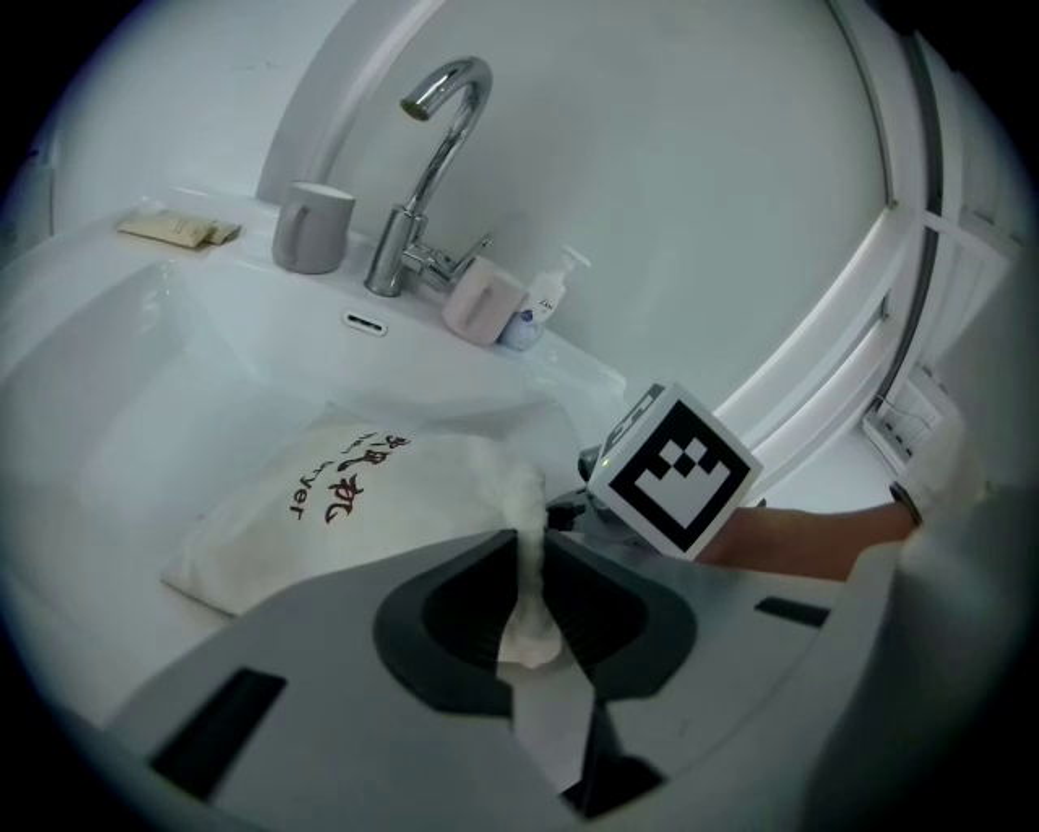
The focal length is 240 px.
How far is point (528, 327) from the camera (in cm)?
34.3
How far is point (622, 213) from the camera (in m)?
0.410
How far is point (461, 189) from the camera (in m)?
0.343
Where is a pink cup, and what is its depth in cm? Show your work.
Location: (484, 303)
Opposite edges: (460, 336), (502, 272)
Size in pixels = sqrt((502 - 460)^2 + (336 - 272)^2) = 77 px
Actual size ≈ 9.3 cm
Depth = focal length * actual size / size in pixels = 240 * 9.3 / 77 = 29.0 cm
